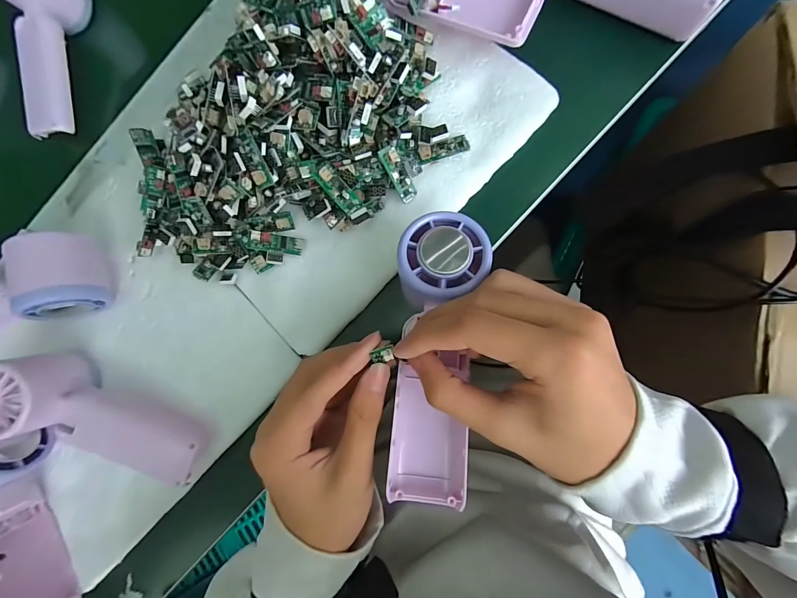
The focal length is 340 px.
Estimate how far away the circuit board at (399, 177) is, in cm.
24.0
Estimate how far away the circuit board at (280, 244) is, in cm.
25.4
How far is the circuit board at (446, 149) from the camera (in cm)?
24.4
